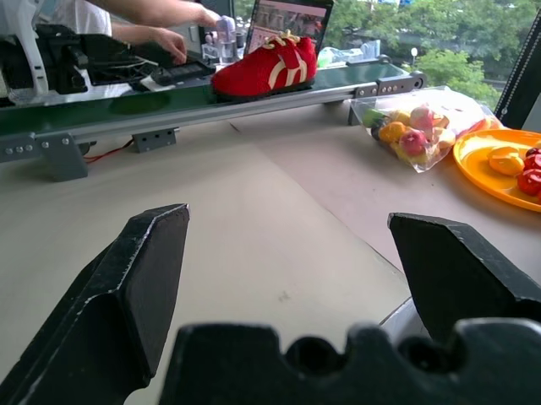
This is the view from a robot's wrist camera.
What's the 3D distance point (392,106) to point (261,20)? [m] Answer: 0.559 m
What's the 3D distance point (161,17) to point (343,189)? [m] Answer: 0.603 m
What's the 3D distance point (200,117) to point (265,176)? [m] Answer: 0.123 m
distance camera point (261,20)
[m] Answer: 0.910 m
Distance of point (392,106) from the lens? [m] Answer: 0.522 m
